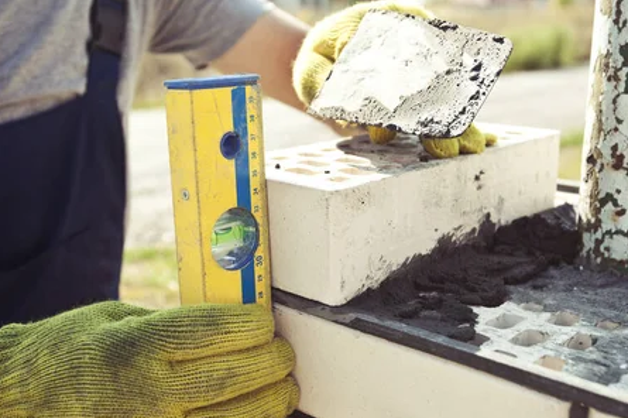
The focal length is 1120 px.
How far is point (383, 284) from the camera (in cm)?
67.8
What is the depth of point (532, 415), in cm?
57.9
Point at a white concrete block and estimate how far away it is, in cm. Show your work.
Position in the image: (391, 204)
Endpoints: (270, 235), (555, 161)
Span in the image = sqrt((555 - 270)^2 + (235 - 161)^2) = 294 px
Real span: about 17.7 cm
Distance from the camera = focal length * real span / span in the image = 1120 * 17.7 / 294 = 67.4 cm
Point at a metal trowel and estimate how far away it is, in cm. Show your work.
Position in the image: (412, 75)
Endpoints: (319, 91), (505, 62)
Span in the image = sqrt((505 - 319)^2 + (91 - 62)^2) = 188 px
Real span: about 11.5 cm
Distance from the camera = focal length * real span / span in the image = 1120 * 11.5 / 188 = 68.5 cm
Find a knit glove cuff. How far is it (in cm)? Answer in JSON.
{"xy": [6, 401], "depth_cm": 66.6}
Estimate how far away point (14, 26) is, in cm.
90.9
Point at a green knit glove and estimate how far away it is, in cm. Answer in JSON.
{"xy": [139, 396], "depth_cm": 63.2}
